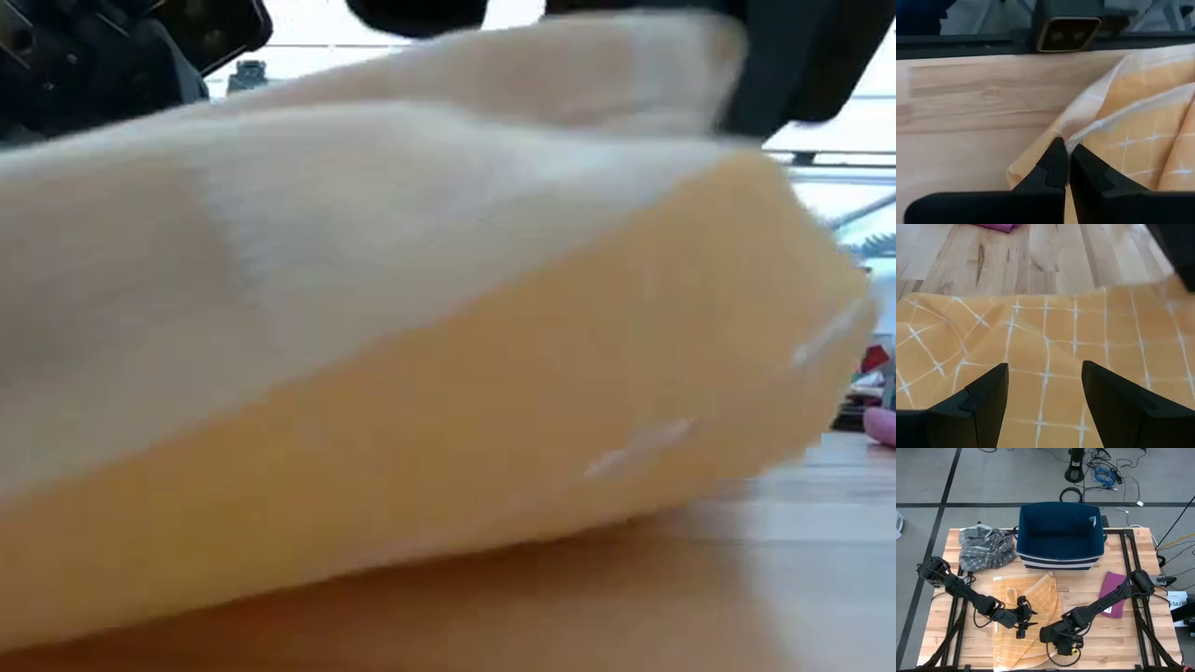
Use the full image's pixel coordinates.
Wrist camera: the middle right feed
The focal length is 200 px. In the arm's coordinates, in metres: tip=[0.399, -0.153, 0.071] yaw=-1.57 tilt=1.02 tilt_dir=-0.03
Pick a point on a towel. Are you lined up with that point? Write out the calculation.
Towel: at (1044, 330)
Where the gripper would land if lowered straight down: (1036, 414)
Error right in the image ≈ 0.011 m
Error up in the image ≈ 0.086 m
Image right, in the arm's axes = (cos(yaw), sin(yaw)) = (cos(-1.57), sin(-1.57)) = (0.001, -1.000)
Image up, in the arm's axes = (-sin(yaw), cos(yaw)) = (1.000, 0.001)
Move = error right · image right + error up · image up = 0.011 · (0.001, -1.000) + 0.086 · (1.000, 0.001) = (0.086, -0.011) m
Goal = tip + move = (0.399, -0.153) + (0.086, -0.011) = (0.485, -0.164) m
Distance to move = √(0.086² + (-0.011)²) = 0.087 m
Lined up (within 0.02 m)? 0.087 ≥ 0.02, so no
